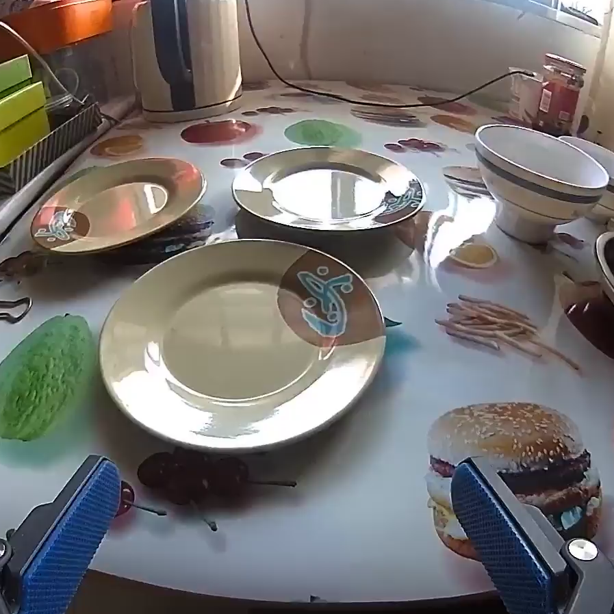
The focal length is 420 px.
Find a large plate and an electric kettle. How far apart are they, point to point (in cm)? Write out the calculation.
Large plate: pixel (241, 345), depth ≈ 21.8 cm
Electric kettle: pixel (183, 14), depth ≈ 36.5 cm
Offset across the image ≈ 38.8 cm
Depth offset = 36.5 - 21.8 = 14.7 cm
Total distance = sqrt(offset across the image^2 + depth offset^2) = sqrt(38.8^2 + 14.7^2) = 41.5 cm
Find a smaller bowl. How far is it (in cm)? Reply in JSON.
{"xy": [541, 181], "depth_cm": 22.1}
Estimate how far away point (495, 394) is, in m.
0.19
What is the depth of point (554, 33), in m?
0.50
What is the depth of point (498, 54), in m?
0.56
